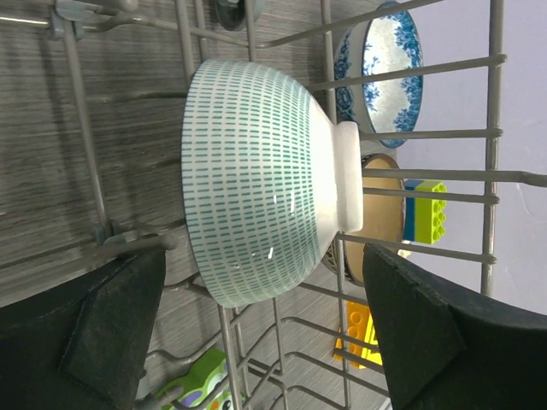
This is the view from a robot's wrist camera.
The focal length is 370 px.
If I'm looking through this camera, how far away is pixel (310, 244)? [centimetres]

14.0 centimetres.

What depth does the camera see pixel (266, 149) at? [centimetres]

12.5 centimetres.

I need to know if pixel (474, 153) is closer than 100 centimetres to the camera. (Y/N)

Y.

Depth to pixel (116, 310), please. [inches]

4.0 inches.

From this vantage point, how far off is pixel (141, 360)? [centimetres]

12.2 centimetres.

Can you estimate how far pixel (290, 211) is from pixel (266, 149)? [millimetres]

23 millimetres.

